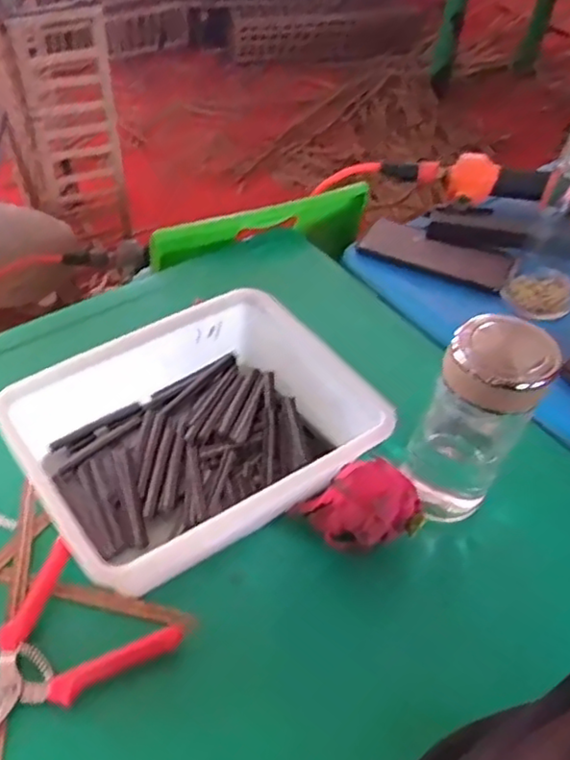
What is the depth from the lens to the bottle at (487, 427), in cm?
49.3
